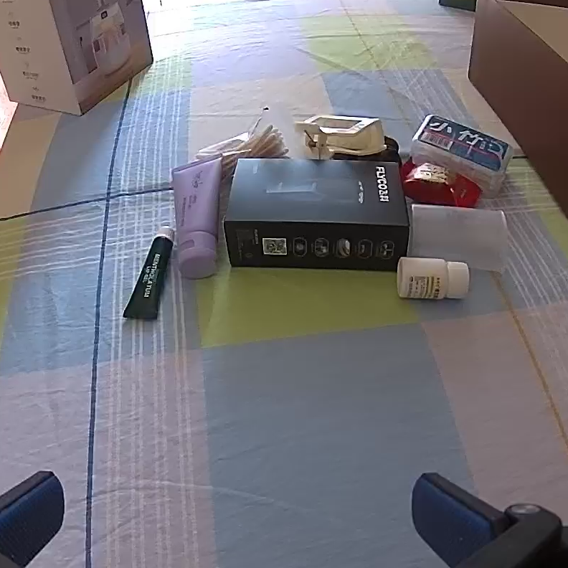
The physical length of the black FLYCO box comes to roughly 12.4 centimeters.
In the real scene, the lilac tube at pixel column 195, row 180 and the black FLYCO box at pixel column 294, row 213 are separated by 9.8 centimeters, point to point.
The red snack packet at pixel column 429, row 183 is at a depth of 39.6 centimeters.
